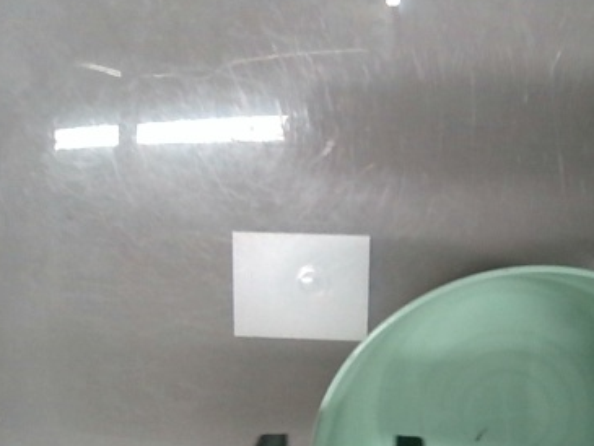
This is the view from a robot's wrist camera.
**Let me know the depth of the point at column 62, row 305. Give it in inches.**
I'd estimate 8.8 inches.

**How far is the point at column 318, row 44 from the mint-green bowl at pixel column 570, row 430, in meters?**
roughly 0.151 meters

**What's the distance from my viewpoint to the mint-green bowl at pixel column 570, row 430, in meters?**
That's 0.200 meters.

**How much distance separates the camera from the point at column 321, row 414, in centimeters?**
Approximately 16.5 centimeters.

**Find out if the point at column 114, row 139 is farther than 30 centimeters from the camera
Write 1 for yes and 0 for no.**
0

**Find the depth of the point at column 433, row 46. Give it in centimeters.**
The depth is 19.1 centimeters.

